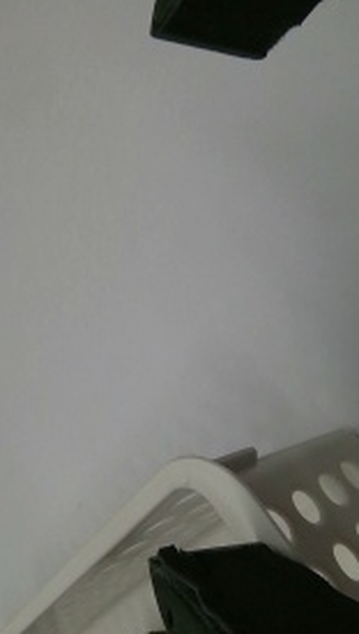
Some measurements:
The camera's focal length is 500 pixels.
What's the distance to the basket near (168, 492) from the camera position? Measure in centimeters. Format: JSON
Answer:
{"value_cm": 10.8}
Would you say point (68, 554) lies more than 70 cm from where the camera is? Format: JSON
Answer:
{"value": false}
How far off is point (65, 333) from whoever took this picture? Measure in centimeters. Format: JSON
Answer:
{"value_cm": 26.9}
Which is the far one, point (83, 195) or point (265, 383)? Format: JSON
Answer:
{"value": "point (83, 195)"}
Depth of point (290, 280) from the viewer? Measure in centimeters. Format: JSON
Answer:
{"value_cm": 17.7}
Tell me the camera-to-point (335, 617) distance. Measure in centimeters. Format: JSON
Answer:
{"value_cm": 6.8}
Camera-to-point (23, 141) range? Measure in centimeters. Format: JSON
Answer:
{"value_cm": 28.5}
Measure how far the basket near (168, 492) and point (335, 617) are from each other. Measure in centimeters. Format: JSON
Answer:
{"value_cm": 4.7}
